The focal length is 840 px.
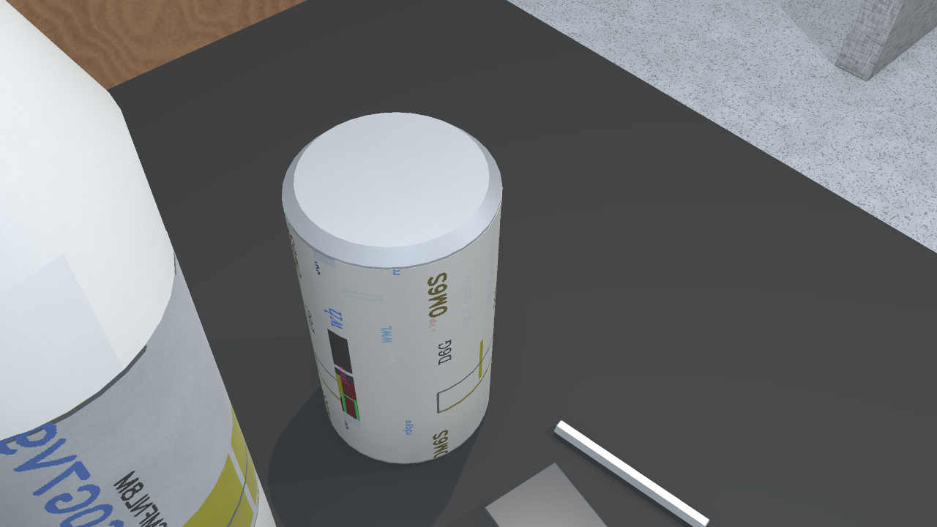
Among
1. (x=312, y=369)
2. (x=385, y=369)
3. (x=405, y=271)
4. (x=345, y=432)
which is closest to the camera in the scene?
(x=405, y=271)

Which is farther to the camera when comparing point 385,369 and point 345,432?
point 345,432

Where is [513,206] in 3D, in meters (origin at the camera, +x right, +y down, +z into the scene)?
(0.022, -0.028, 0.415)

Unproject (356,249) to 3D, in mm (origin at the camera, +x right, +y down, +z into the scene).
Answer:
(-31, -4, 233)

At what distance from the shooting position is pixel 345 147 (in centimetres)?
25.9

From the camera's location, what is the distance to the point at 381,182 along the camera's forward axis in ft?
0.82

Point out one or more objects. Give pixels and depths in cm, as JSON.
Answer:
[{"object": "can", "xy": [398, 279], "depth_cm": 23.7}]

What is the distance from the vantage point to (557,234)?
1.322ft

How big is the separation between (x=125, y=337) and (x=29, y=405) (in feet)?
0.07

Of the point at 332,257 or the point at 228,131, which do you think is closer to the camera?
the point at 332,257

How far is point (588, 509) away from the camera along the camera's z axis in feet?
0.94

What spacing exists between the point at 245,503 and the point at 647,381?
0.565 ft

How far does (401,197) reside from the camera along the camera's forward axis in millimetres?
245

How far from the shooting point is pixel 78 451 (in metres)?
0.17

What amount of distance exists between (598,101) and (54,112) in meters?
0.36

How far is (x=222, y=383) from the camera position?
23.3 cm

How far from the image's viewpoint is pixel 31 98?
0.461 ft

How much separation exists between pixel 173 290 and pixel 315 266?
61 mm
